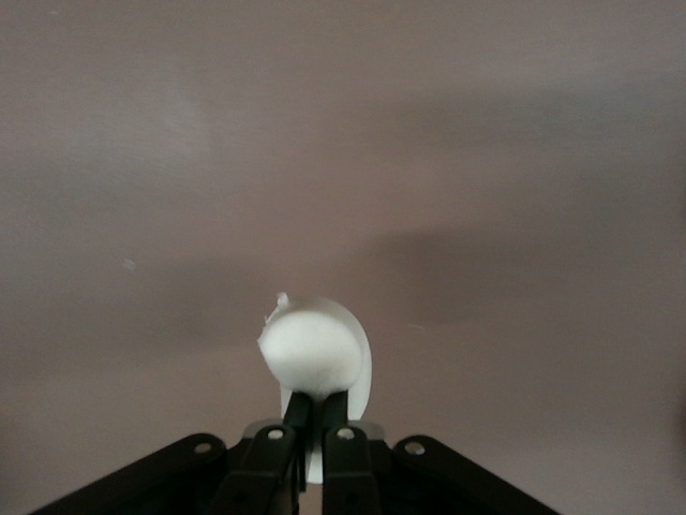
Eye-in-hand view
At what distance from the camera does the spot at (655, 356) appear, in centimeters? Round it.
28 centimeters
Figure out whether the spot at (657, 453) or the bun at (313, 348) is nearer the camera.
the bun at (313, 348)
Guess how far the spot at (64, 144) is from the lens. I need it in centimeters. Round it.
24 centimeters
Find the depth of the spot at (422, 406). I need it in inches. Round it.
12 inches
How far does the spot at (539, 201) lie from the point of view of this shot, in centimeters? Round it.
25 centimeters
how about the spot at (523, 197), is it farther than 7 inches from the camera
yes
